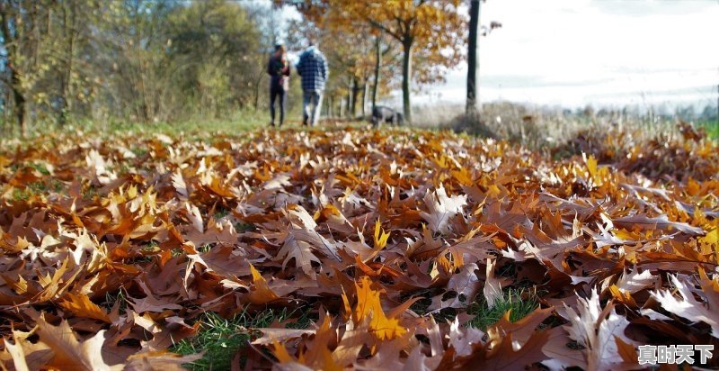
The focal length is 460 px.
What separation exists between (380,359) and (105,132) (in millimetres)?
7602

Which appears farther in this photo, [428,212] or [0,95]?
[0,95]

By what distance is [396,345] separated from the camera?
3.32ft

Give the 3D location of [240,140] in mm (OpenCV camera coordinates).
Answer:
(-1444, -540, 5520)

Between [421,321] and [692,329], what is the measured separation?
2.14ft

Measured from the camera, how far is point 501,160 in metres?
3.35

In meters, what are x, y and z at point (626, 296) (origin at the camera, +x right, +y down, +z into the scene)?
(0.71, 0.30, 1.21)

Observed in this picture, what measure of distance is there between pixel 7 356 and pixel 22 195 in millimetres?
2088

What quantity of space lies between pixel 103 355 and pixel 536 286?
1.21 m

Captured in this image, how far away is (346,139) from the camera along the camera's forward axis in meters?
4.73

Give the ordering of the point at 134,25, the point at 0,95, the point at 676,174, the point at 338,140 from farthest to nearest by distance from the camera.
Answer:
the point at 134,25 → the point at 0,95 → the point at 338,140 → the point at 676,174

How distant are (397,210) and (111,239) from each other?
3.92ft

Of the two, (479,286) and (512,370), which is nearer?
(512,370)

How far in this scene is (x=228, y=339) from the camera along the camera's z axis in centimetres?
119

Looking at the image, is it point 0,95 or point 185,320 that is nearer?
point 185,320

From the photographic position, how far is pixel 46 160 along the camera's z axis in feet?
12.0

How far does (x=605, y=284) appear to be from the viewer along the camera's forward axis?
1.28m

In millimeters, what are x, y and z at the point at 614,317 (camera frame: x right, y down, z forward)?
(617, 319, 1102)

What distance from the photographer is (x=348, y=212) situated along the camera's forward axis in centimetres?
202

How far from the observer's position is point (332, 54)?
27922 mm

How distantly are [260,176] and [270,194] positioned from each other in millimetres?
319

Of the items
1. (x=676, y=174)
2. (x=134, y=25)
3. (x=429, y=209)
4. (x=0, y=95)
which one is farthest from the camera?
(x=134, y=25)

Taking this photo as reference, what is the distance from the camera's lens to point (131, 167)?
3.40 m
